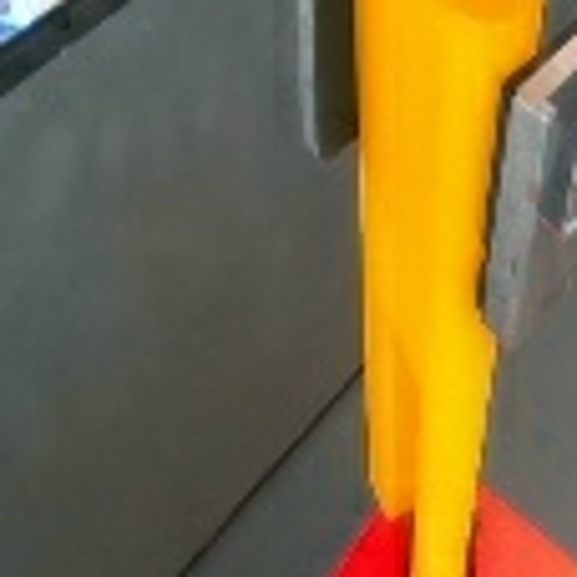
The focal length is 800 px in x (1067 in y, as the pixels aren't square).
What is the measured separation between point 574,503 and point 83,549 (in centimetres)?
27.4

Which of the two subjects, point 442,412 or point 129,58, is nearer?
point 442,412

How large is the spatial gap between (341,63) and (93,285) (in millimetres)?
306

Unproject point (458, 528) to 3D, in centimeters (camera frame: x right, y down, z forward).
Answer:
(4.3, 4.6, 19.6)

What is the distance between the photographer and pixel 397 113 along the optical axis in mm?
133

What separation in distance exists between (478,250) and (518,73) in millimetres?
30

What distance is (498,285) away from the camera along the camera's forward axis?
12.4 cm

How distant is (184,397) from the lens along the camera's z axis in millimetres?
448

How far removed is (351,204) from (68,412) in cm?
19.4

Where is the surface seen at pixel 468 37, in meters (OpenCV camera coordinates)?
(0.025, -0.026, 0.108)

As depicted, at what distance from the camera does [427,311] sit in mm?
147

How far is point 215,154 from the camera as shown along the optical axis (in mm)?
460

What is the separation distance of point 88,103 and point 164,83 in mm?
42

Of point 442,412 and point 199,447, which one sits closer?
point 442,412

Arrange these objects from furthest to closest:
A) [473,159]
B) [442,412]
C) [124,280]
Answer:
[124,280], [442,412], [473,159]

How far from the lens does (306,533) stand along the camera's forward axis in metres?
0.455

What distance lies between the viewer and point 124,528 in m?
0.430

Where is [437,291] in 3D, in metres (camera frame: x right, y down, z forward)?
(0.027, 0.000, 0.141)

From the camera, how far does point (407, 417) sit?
19.1 cm

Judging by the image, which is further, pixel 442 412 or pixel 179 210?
pixel 179 210

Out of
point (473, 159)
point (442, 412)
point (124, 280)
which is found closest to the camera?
point (473, 159)

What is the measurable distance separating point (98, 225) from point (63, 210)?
0.018 metres

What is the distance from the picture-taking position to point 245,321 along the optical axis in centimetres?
46.5
